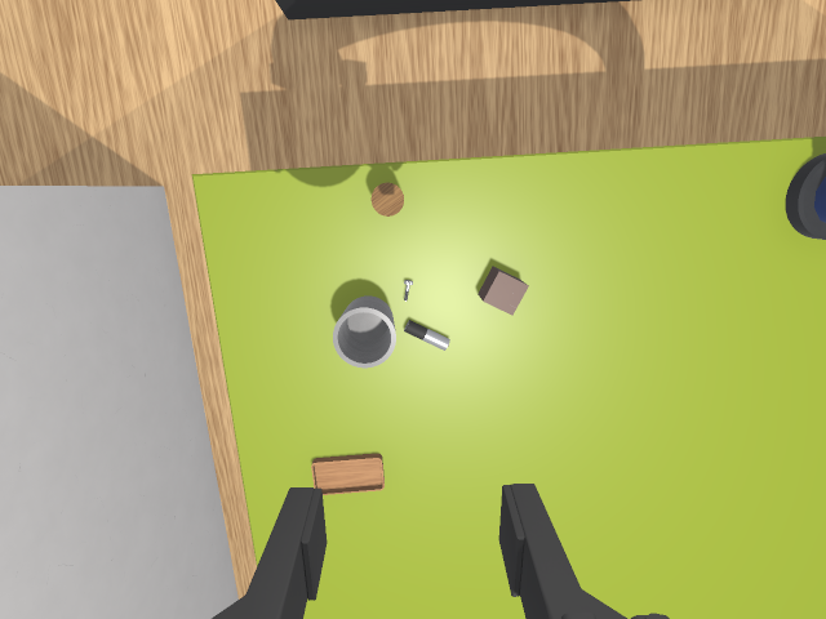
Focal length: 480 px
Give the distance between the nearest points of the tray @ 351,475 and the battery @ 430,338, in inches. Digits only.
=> 5.9
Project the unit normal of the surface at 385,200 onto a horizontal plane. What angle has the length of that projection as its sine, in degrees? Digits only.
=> 0
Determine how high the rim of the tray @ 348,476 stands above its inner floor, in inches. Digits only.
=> 0.3
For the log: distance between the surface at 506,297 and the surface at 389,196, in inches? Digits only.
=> 6.2
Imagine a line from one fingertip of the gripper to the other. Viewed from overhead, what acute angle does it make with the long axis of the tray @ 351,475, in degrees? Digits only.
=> 3
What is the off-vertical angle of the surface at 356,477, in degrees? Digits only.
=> 90
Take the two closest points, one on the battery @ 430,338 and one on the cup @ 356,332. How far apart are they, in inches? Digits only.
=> 0.5
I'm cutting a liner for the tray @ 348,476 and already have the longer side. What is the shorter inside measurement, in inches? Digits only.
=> 1.6
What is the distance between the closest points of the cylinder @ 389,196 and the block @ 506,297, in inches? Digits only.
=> 4.6
